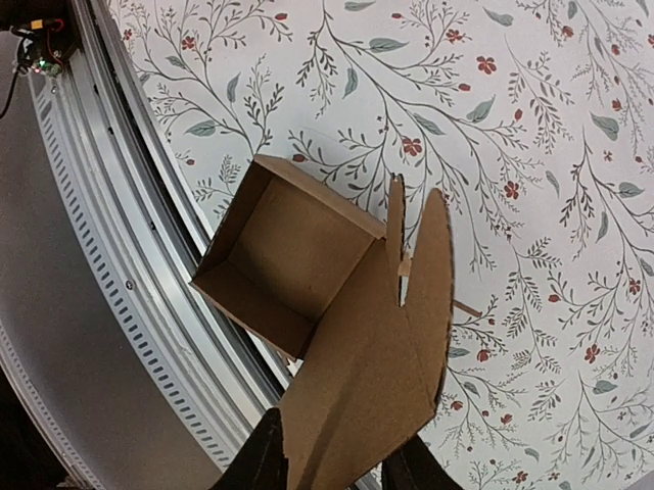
[INFO] the box seen at (300, 265) distance (gripper tips): 20.0 cm
